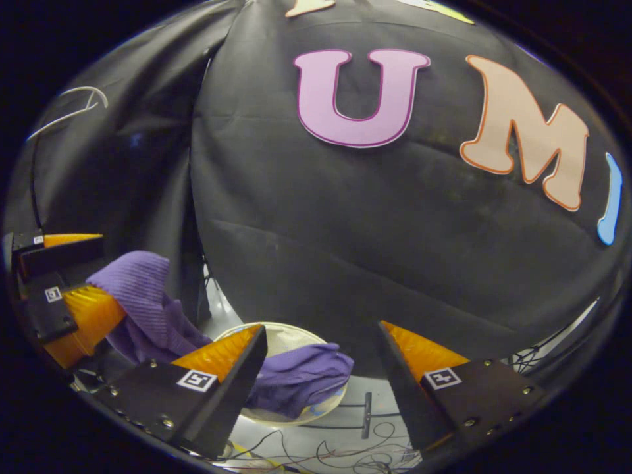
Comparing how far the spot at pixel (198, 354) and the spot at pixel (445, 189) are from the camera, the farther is the spot at pixel (445, 189).
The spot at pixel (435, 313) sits 43.7 centimeters from the camera.
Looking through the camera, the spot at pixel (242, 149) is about 47.9 centimeters away.
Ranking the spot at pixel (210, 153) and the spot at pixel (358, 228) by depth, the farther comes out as the spot at pixel (210, 153).
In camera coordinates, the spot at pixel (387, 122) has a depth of 31.3 centimeters.
